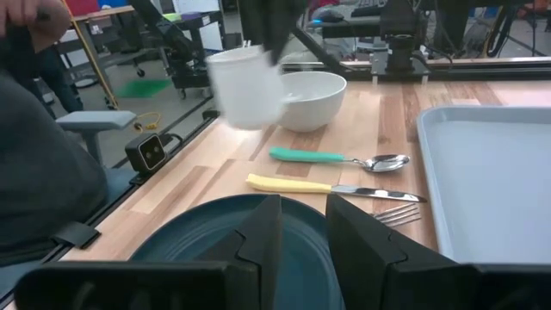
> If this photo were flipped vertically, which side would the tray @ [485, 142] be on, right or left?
right
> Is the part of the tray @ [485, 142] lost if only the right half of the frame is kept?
no
